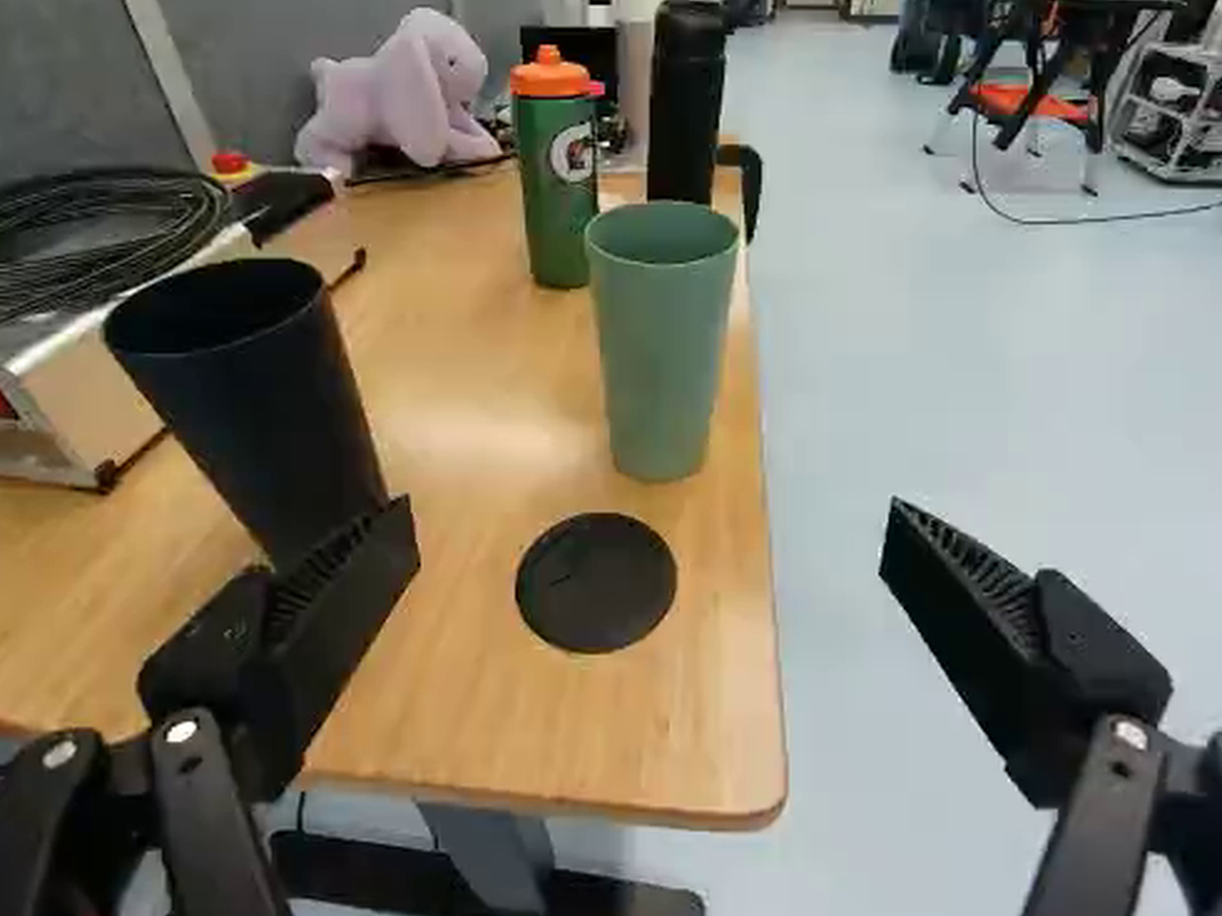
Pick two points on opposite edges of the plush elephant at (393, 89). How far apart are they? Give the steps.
Actual span ≈ 22.2 cm
Edges: (317, 97), (480, 82)
Apparent span = √((480 − 317)² + (97 − 82)²) = 164 px
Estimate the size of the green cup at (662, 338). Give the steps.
Actual span ≈ 18.3 cm
Edges: (662, 200), (662, 481)
Apparent span = 481 − 200 = 281 px
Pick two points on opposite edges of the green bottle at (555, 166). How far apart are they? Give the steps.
Actual span ≈ 6.9 cm
Edges: (521, 166), (596, 166)
Apparent span = 596 − 521 = 75 px
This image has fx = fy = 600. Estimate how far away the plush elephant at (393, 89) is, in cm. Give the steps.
Distance from the camera = focal length × actual span / apparent span = 600 × 22.2 / 164 = 81.2 cm
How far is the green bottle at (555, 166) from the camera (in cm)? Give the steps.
Distance from the camera = focal length × actual span / apparent span = 600 × 6.9 / 75 = 55.2 cm
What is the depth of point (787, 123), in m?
3.796
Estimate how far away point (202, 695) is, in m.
0.104
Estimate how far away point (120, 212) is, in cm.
47.2
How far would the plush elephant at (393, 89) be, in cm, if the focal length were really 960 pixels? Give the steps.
Distance from the camera = focal length × actual span / apparent span = 960 × 22.2 / 164 = 130.0 cm
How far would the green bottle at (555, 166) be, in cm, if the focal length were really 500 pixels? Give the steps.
Distance from the camera = focal length × actual span / apparent span = 500 × 6.9 / 75 = 46.0 cm
